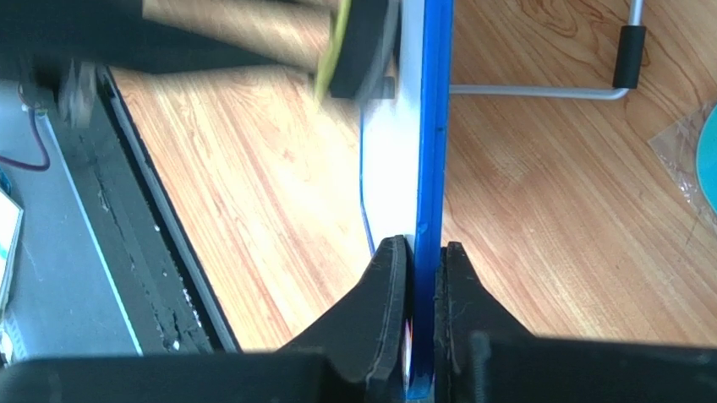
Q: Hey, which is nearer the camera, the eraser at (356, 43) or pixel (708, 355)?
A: Closer: pixel (708, 355)
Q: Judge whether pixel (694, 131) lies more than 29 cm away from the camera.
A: Nope.
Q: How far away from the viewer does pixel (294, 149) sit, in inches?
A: Around 15.7 in.
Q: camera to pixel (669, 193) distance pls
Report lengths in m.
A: Depth: 0.224 m.
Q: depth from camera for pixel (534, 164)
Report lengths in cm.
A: 26.7 cm, roughly.
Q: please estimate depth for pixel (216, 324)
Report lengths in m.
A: That's 0.503 m.
